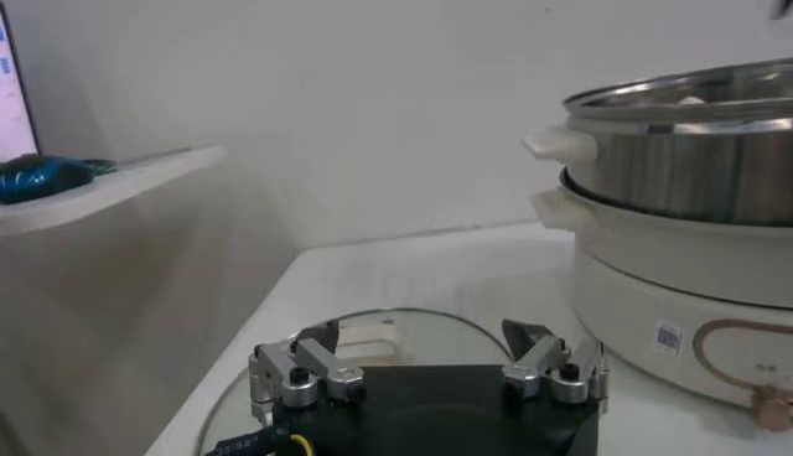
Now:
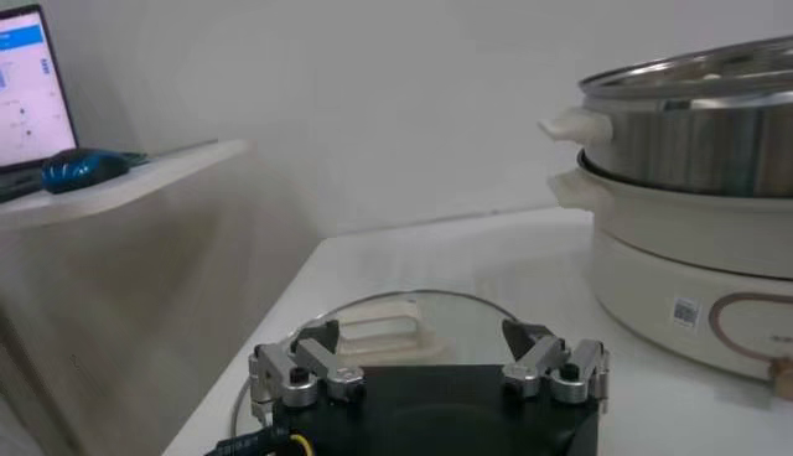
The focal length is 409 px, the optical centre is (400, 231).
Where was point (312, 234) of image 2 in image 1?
[290, 246]
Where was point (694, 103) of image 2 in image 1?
[677, 127]
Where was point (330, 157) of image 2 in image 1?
[309, 168]
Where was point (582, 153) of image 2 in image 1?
[565, 171]
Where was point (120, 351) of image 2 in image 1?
[83, 366]
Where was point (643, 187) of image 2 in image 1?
[628, 210]
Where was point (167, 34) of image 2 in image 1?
[141, 37]
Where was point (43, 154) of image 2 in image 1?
[1, 157]
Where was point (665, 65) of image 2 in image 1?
[648, 85]
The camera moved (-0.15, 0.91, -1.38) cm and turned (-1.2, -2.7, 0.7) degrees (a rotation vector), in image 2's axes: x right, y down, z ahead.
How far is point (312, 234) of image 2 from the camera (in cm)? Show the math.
Same point in image 1: (290, 246)
Lens distortion: small
Without the rotation = (290, 246) rotated by (1.2, 2.7, -0.7) degrees = (311, 239)
Parallax in y = 239 − 234 = 5 px, too small to triangulate
Estimated depth ≈ 77.4 cm
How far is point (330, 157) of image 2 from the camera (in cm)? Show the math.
Same point in image 1: (309, 168)
Lens distortion: small
Without the rotation = (309, 168) rotated by (1.2, 2.7, -0.7) degrees = (328, 161)
Parallax in y = 161 − 157 = 4 px, too small to triangulate
Estimated depth ≈ 71.7 cm
